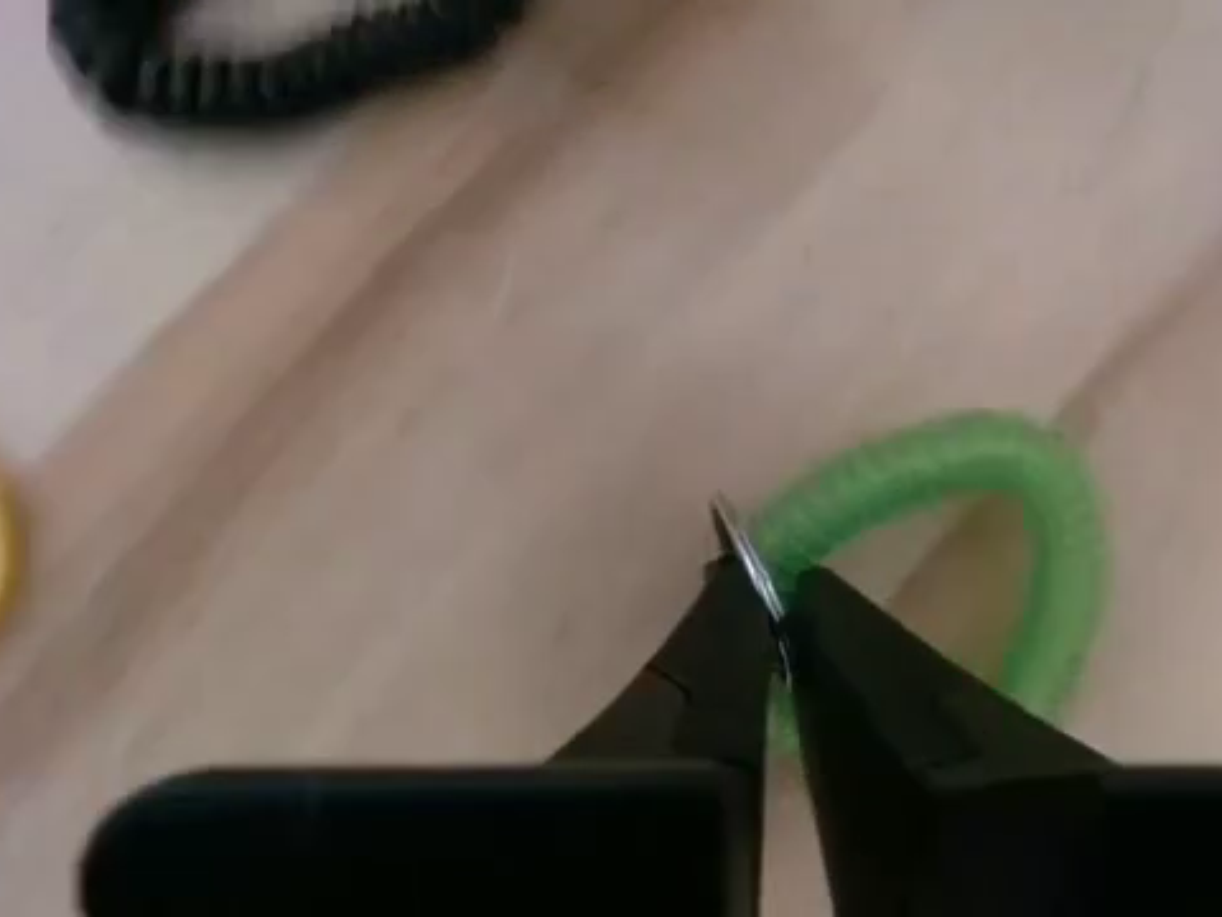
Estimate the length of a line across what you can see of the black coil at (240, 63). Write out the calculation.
Real size ~ 4.5 cm
Opposite edges: (67, 63), (462, 63)
Apparent size = 462 - 67 = 395 px
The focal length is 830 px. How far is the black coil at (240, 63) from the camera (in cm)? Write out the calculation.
Depth = focal length * real size / apparent size = 830 * 4.5 / 395 = 9.5 cm
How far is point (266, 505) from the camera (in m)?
0.103
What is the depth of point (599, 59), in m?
0.106
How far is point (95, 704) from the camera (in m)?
0.101
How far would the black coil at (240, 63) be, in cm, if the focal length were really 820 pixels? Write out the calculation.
Depth = focal length * real size / apparent size = 820 * 4.5 / 395 = 9.3 cm
